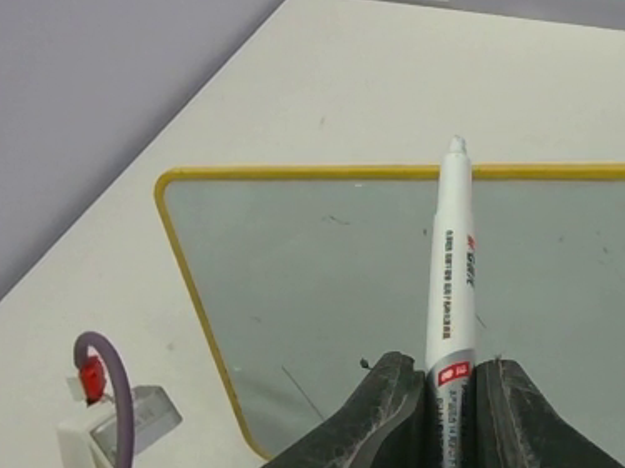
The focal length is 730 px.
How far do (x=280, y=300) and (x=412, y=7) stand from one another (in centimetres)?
50.5

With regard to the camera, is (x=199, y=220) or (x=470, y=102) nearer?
(x=199, y=220)

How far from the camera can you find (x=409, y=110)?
708mm

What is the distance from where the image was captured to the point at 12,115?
75.8cm

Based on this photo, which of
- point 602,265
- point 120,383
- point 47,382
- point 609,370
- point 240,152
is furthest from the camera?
point 240,152

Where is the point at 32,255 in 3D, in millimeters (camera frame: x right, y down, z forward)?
(-278, 24, 806)

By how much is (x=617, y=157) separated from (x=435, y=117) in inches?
7.31

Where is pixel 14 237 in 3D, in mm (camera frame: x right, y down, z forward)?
(-287, 5, 786)

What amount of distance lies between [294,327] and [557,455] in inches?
13.60

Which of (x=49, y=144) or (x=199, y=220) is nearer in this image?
(x=199, y=220)

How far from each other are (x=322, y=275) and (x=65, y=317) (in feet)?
1.30

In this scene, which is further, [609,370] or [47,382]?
[47,382]

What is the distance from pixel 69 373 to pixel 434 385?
1.943ft

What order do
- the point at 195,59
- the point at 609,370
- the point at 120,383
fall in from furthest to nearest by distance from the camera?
1. the point at 195,59
2. the point at 120,383
3. the point at 609,370

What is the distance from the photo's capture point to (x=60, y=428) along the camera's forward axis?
0.40 meters

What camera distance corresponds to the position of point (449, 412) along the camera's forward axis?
119 mm

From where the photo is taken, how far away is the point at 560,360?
34.3 centimetres

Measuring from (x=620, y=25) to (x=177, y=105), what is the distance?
49.5cm

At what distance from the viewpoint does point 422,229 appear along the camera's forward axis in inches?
13.70

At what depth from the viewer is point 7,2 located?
2.389 feet

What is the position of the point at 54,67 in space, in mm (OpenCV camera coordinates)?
(-242, -159, 773)

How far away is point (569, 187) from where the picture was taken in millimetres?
298

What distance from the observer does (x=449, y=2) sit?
2.670 feet
